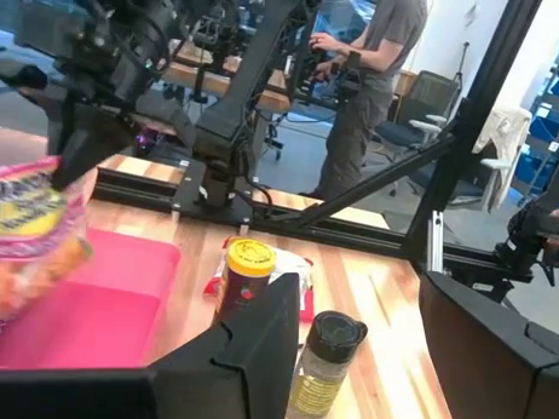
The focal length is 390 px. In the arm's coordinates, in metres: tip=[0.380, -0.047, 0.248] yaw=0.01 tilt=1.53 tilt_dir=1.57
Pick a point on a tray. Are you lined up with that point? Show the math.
Tray: pixel (74, 327)
Spot straight below the gripper: below the image
Offset right in the image ≈ -0.200 m
Offset up in the image ≈ 0.217 m
Image right, in the arm's axes = (cos(yaw), sin(yaw)) = (cos(0.01), sin(0.01)) = (1.000, 0.010)
Image up, in the arm's axes = (-sin(yaw), cos(yaw)) = (-0.010, 1.000)
Move = offset right * image right + offset up * image up = -0.200 * (1.000, 0.010) + 0.217 * (-0.010, 1.000) = (-0.202, 0.215) m
New position = tip + move = (0.380, -0.047) + (-0.202, 0.215) = (0.178, 0.168) m
Distance to move = sqrt((-0.202)^2 + 0.215^2) = 0.295 m
Lined up (within 0.02 m)? 0.295 >= 0.02, so no
